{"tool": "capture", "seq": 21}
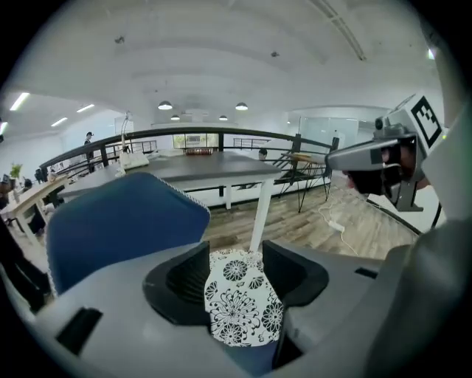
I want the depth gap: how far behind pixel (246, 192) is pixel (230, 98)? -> about 11.3 feet
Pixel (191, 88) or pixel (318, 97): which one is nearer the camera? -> pixel (318, 97)
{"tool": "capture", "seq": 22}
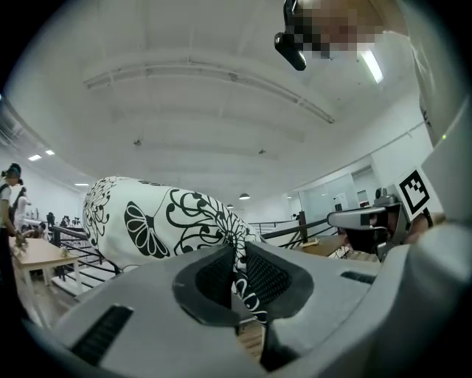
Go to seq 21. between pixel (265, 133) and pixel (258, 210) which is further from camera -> pixel (265, 133)
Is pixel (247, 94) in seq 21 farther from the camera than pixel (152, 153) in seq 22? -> yes
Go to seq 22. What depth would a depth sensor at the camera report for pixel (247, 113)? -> about 8.1 feet
